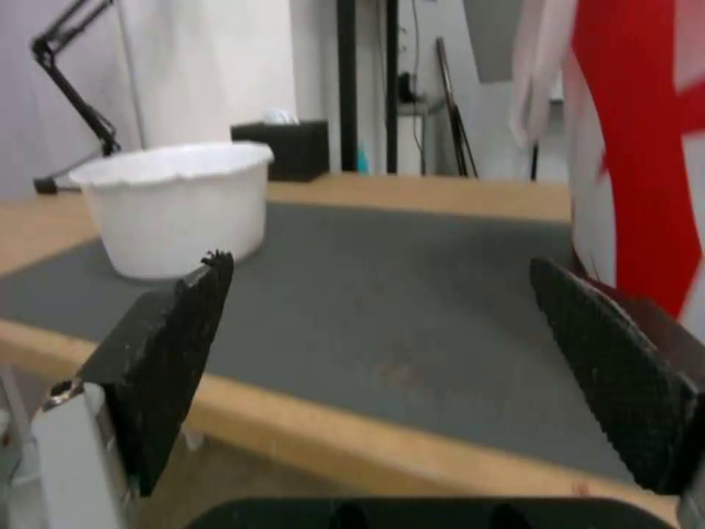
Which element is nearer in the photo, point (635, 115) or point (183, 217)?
point (635, 115)

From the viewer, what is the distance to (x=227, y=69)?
3.086 feet

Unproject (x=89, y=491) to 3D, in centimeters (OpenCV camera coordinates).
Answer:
(-4.3, 2.8, 5.8)

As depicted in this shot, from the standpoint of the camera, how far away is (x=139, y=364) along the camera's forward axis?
76 mm

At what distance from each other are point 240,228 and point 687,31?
1.308 ft

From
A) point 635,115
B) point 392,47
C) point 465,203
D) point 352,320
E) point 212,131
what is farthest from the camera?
point 392,47

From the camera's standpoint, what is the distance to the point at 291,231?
1.759 feet

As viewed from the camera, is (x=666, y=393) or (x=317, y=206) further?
(x=317, y=206)

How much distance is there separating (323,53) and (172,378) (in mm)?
1036

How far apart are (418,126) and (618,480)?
71.40 inches

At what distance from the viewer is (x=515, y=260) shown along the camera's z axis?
0.43m

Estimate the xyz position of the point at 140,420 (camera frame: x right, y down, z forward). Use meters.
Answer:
(-0.045, 0.025, 0.075)

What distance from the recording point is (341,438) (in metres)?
0.23

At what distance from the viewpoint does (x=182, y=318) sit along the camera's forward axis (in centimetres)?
9.4

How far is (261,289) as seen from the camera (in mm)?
394

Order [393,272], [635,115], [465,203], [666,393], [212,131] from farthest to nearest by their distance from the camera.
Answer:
[212,131] → [465,203] → [393,272] → [635,115] → [666,393]

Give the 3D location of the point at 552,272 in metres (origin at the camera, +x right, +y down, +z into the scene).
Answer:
(0.062, 0.003, 0.112)

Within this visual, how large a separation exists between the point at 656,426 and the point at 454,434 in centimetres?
16.4

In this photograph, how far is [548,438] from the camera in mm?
222

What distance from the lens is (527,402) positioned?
0.808 ft

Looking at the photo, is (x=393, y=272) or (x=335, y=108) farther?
(x=335, y=108)

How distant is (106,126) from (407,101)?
4.996 ft

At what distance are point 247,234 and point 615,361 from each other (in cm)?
41.1
